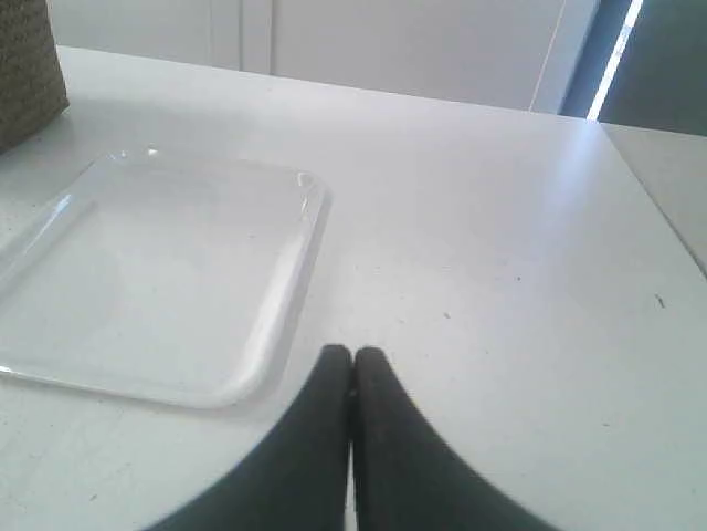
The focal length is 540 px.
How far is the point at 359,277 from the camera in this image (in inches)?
15.43

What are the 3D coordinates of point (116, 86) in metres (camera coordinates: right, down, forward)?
(-0.262, -0.173, 0.611)

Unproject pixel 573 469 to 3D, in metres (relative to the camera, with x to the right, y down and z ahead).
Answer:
(0.114, 0.117, 0.284)

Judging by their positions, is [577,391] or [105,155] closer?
[577,391]

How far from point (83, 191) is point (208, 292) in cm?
15.9

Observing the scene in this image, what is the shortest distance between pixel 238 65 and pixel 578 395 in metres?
0.842

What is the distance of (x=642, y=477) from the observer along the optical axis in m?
0.284

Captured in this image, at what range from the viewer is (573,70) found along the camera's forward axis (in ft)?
3.173

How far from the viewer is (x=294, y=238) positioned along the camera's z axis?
0.420 metres

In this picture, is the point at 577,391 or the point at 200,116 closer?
the point at 577,391

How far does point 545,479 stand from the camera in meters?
0.277

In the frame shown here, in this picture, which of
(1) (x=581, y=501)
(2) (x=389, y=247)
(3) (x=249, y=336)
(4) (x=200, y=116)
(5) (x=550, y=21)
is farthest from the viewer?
(5) (x=550, y=21)

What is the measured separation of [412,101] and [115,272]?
44.0 cm

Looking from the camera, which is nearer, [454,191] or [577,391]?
[577,391]

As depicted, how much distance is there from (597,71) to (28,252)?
0.934 metres

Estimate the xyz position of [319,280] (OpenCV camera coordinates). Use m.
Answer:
(-0.023, 0.027, 0.384)

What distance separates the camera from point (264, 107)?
2.018ft

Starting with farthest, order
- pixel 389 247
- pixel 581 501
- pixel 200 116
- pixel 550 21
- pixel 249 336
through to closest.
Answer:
pixel 550 21 → pixel 200 116 → pixel 389 247 → pixel 249 336 → pixel 581 501

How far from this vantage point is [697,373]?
349 millimetres

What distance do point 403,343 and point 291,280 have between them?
9.1cm

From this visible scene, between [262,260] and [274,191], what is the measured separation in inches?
3.83

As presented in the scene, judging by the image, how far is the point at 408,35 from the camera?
36.97 inches

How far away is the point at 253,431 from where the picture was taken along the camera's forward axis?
0.280m
